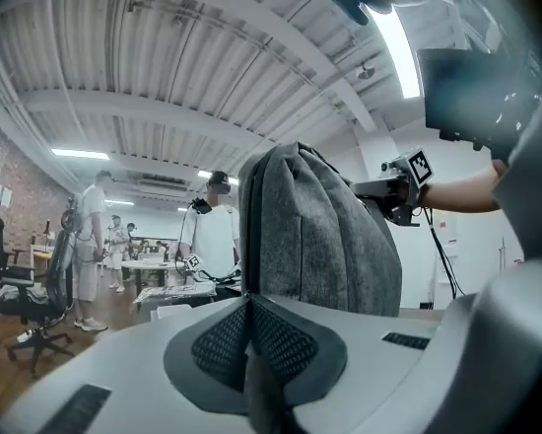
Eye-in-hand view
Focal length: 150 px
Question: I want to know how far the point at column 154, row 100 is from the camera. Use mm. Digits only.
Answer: 1368

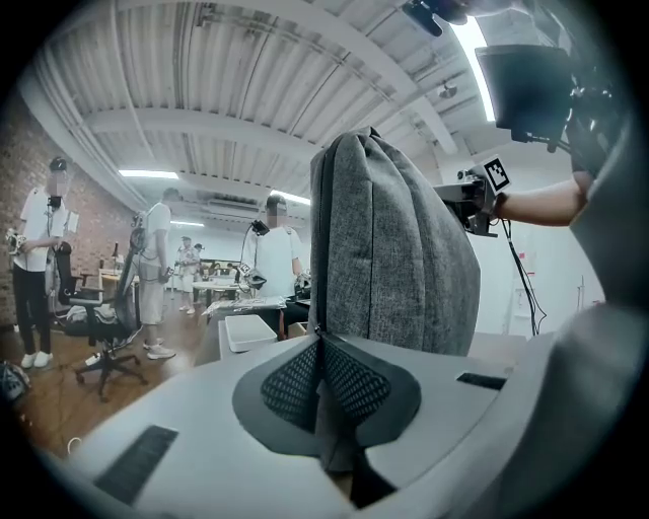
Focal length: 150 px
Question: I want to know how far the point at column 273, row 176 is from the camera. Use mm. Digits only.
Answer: 3036

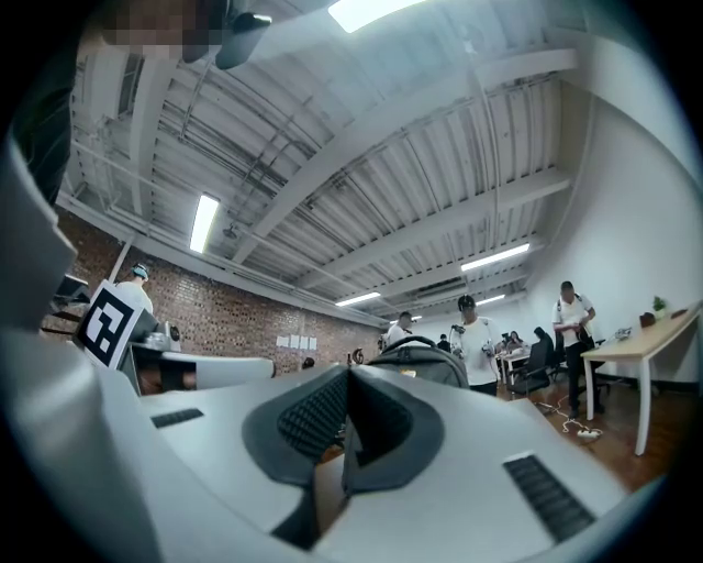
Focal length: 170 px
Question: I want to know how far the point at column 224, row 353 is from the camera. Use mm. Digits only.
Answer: 2595

